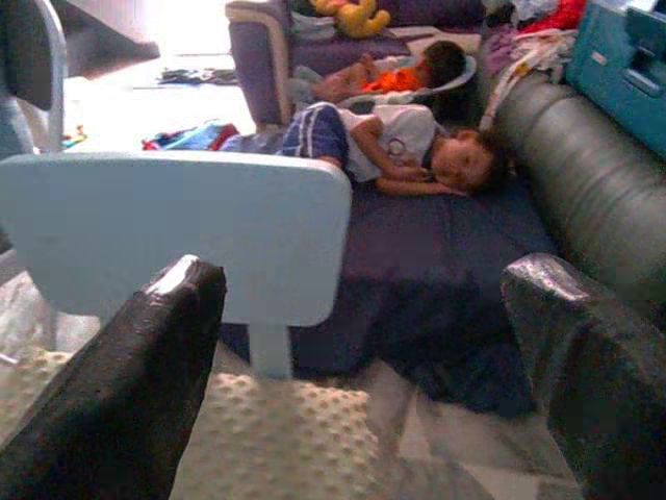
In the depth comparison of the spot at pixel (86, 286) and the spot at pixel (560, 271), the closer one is the spot at pixel (560, 271).
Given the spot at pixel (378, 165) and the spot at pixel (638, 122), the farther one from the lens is the spot at pixel (378, 165).
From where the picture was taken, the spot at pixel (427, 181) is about 108 centimetres away.
